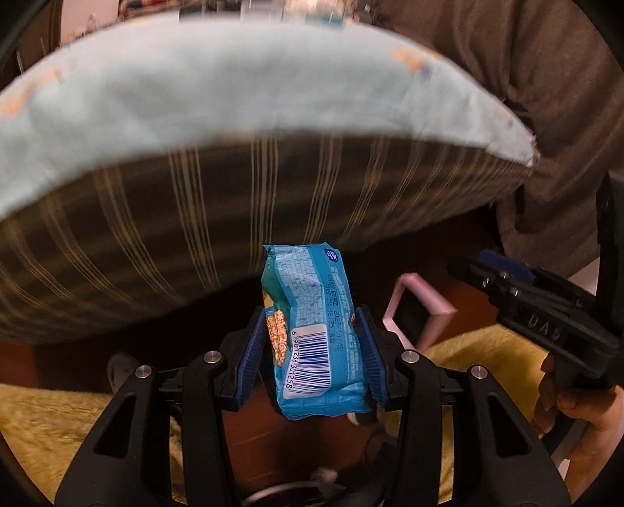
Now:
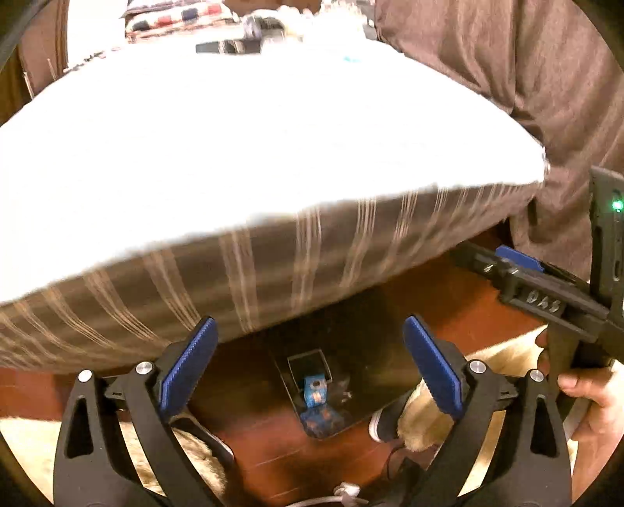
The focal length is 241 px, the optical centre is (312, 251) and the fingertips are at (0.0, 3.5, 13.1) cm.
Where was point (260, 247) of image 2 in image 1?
[211, 171]
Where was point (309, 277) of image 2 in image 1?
[267, 218]
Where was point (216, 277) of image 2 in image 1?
[165, 207]
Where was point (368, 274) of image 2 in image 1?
[336, 227]
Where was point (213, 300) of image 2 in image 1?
[165, 238]
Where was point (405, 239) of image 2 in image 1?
[377, 191]
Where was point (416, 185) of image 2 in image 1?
[388, 127]
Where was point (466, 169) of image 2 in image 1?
[446, 126]
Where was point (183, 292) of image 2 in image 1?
[132, 226]
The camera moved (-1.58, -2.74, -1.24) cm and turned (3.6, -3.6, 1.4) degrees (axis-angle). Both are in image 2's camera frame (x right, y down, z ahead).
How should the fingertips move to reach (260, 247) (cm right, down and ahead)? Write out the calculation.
Match in image 1: (211, 171)
Lens distortion: too large to triangulate
Depth by eye ≈ 12.1 cm
Right of the camera = (x - centre x) × depth / focal length = (260 - 312) × 12.1 / 241 = -2.6 cm
Down from the camera = (y - centre y) × depth / focal length = (247 - 251) × 12.1 / 241 = -0.2 cm
From the fingertips = (right, down, depth) - fingertips = (-2.6, -0.2, 12.1) - (0.0, 3.5, 13.1) = (-2.6, -3.7, -1.0) cm
Between the fingers? no
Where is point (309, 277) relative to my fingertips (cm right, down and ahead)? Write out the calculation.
Match in image 1: (267, 218)
Lens distortion: small
Without the rotation = (267, 218) rotated by (-3.6, 3.6, -1.4) degrees = (282, 234)
Shift in y = 234 - 277 = -43 px
Pixels from centre = 234 - 251 = -17 px
Depth = (focal length × move down - pixels from centre × move ahead) / shift = (241 × (-2.74) - (-17) × (-1.24)) / (-43) = (-660.34 - 21.08) / (-43) = -681.42 / (-43) = 15.8 cm
Right of the camera = (x - centre x) × depth / focal length = (309 - 312) × 15.8 / 241 = -0.2 cm
Down from the camera = (y - centre y) × depth / focal length = (277 - 251) × 15.8 / 241 = 1.7 cm
From the fingertips = (right, down, depth) - fingertips = (-0.2, 1.7, 15.8) - (0.0, 3.5, 13.1) = (-0.2, -1.8, 2.7) cm
Between the fingers? no
